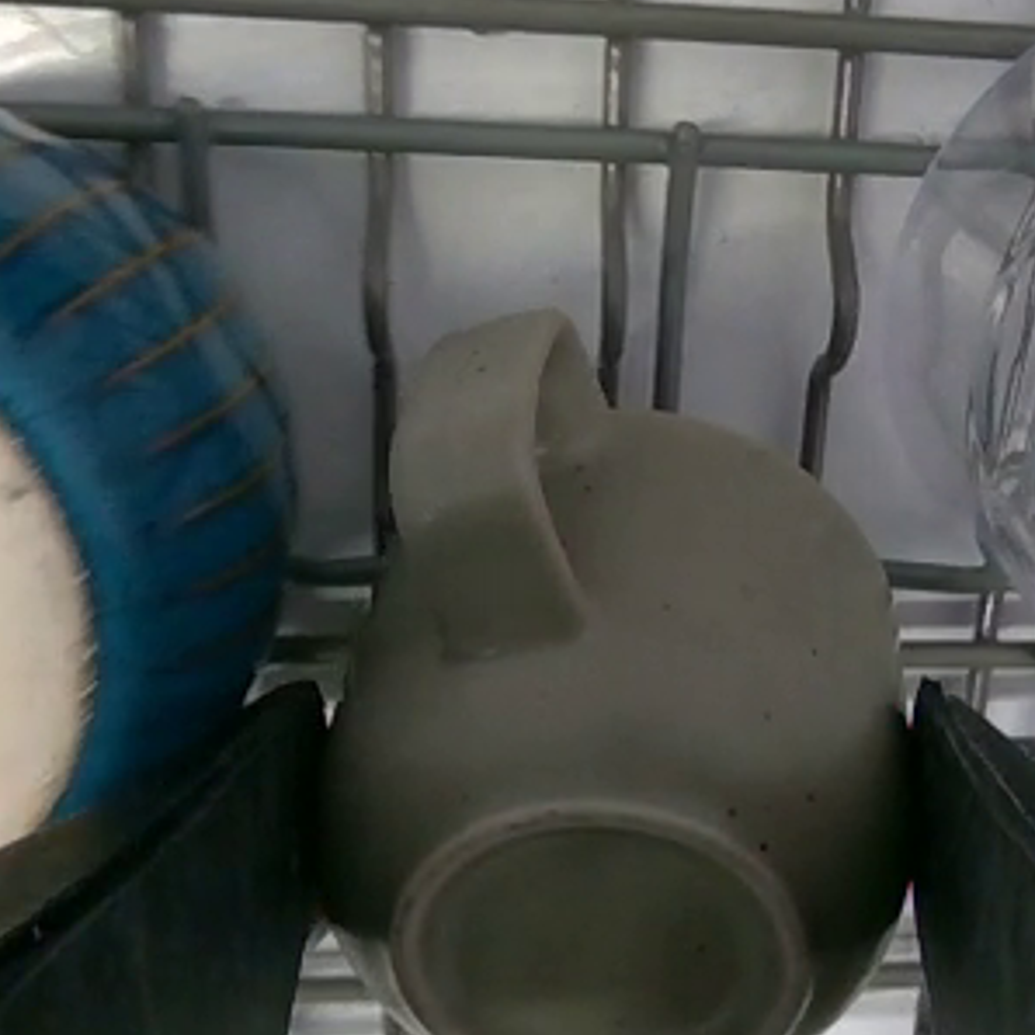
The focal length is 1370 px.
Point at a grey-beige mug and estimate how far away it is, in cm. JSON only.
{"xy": [616, 824], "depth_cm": 11.6}
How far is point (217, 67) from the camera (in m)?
0.163
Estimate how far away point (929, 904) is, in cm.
13.4
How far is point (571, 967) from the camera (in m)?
0.125
